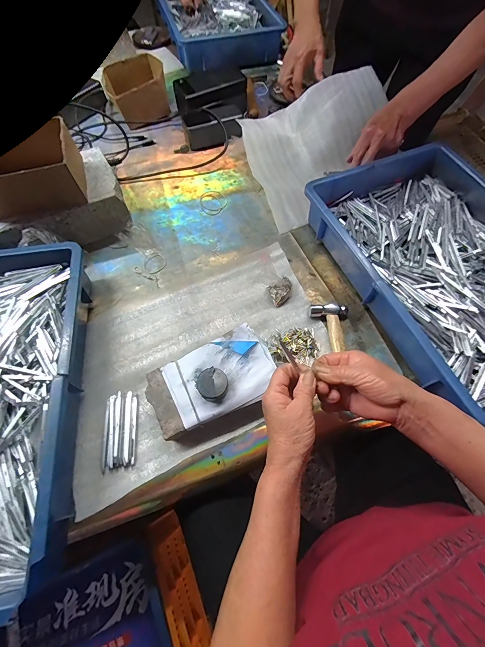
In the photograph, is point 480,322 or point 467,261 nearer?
point 480,322

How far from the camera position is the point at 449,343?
0.40m

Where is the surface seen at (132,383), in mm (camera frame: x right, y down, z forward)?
(-156, 85, 412)

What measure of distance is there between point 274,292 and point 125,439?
0.991ft

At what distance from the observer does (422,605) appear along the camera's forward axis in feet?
0.63

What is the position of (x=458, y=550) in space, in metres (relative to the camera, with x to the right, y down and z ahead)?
(0.159, 0.167, 0.213)

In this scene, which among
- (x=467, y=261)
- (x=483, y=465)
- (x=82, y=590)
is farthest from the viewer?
(x=82, y=590)

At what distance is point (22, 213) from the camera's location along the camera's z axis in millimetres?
440

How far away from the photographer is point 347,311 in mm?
460

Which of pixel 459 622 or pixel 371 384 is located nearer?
pixel 459 622

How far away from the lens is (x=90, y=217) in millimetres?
482

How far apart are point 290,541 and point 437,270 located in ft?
1.37

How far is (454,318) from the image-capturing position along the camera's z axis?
0.41 metres

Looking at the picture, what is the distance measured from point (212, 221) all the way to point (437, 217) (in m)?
0.40

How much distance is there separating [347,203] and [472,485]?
0.45 metres

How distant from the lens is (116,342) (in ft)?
1.42

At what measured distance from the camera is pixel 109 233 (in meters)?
0.52

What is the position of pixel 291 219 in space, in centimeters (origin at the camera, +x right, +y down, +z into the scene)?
(9.2, -19.4, 54.2)

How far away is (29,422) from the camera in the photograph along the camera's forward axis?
0.36m

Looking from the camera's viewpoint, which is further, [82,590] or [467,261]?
[82,590]

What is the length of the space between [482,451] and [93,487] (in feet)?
1.40

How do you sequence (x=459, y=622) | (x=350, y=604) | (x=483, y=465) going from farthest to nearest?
(x=483, y=465) → (x=350, y=604) → (x=459, y=622)

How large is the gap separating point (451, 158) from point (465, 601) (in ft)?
2.02
